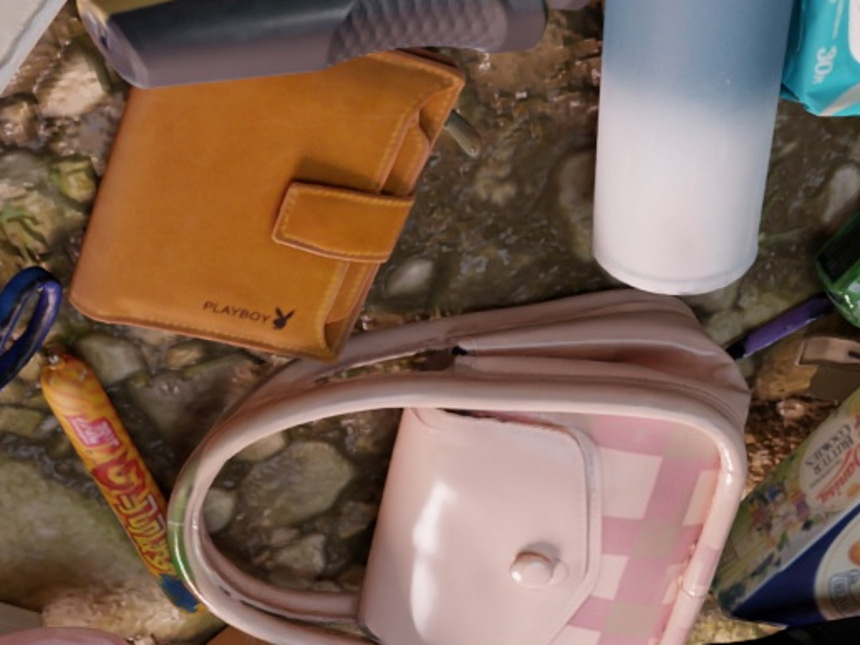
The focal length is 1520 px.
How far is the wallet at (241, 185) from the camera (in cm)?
53.8
